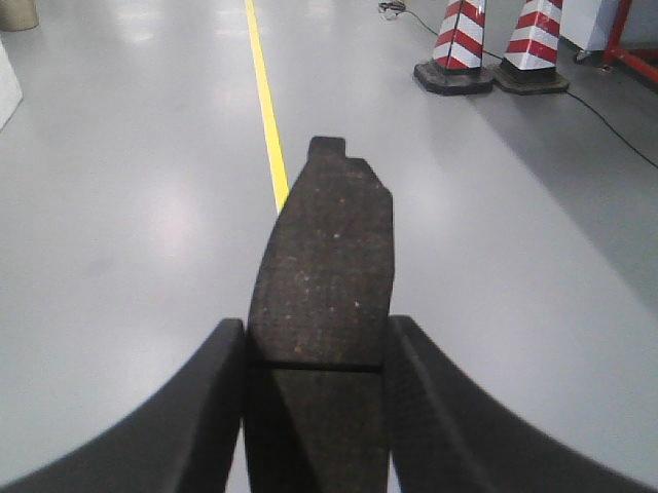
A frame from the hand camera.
Q: Depth estimate for pixel (537, 373), please. [meters]
A: 1.29 m
Q: Depth estimate for pixel (255, 324), please. [meters]
A: 0.13 m
Q: Depth estimate for pixel (255, 342), please. [meters]
A: 0.12 m
Q: Depth estimate for pixel (507, 374), please. [meters]
A: 1.28 m
Q: Depth estimate for pixel (491, 356), please. [meters]
A: 1.32 m
Q: Depth estimate for pixel (216, 50), please. [meters]
A: 3.01 m
Q: Measure the straight-line distance from pixel (491, 356) to pixel (255, 342). [meters]
A: 1.33 m
Q: Tell me if pixel (627, 367) is beyond 0.52 m from the camera. Yes or no?
A: yes
